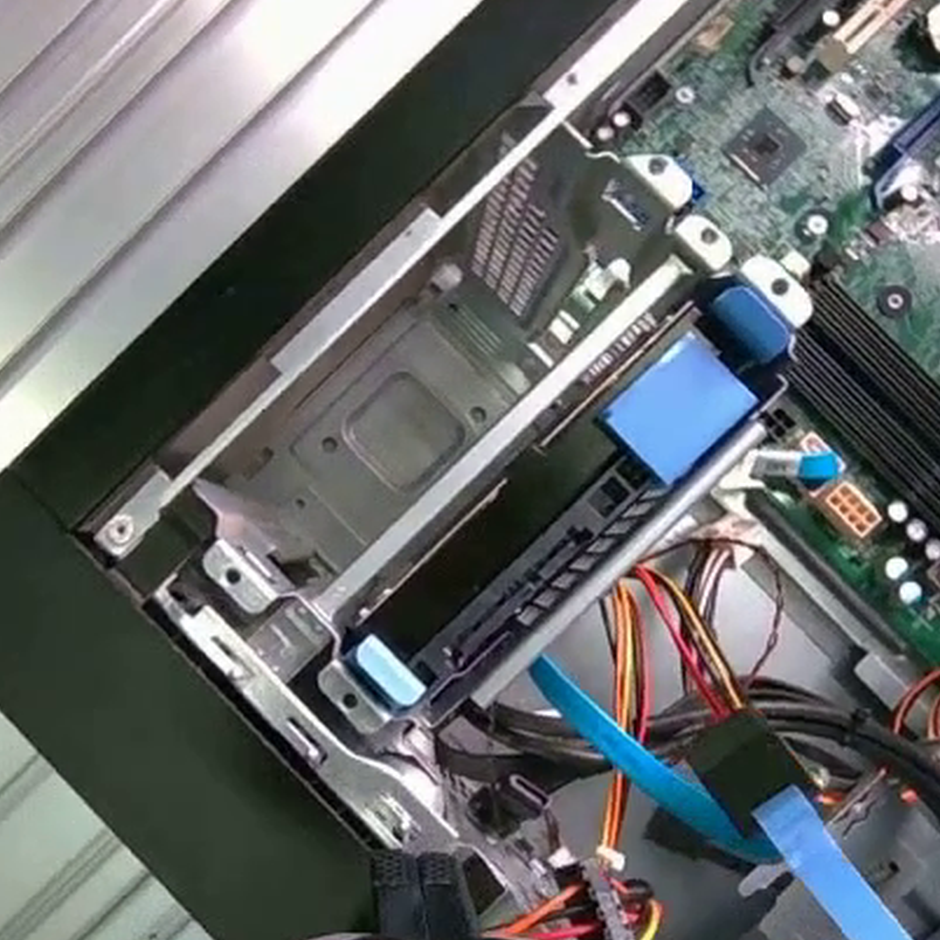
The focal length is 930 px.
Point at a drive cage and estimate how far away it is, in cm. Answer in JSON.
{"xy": [403, 429], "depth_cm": 34.8}
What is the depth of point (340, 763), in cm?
18.3
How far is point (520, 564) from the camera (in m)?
0.196
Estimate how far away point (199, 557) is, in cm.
19.3
